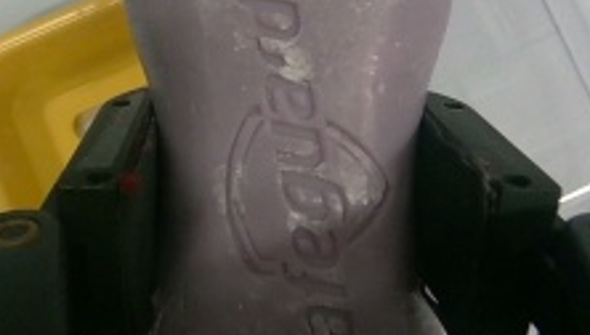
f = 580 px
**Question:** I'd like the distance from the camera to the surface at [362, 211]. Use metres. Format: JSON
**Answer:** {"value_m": 0.083}

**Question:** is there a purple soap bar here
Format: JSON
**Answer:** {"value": true}

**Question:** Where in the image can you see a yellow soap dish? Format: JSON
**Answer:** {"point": [19, 99]}

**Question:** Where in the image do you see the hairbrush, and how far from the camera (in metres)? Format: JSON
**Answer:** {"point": null, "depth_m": null}

